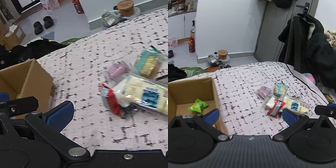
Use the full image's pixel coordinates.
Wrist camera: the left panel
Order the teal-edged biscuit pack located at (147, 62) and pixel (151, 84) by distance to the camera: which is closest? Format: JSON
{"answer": "pixel (151, 84)"}
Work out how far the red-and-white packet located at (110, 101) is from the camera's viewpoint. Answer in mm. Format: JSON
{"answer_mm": 281}
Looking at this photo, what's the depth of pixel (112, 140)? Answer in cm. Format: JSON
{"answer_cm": 28.3}
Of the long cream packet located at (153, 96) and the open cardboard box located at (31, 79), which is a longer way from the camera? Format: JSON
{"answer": "open cardboard box"}
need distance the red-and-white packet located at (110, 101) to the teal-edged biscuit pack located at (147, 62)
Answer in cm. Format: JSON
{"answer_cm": 10.7}
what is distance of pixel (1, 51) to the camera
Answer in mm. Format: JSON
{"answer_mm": 1482}
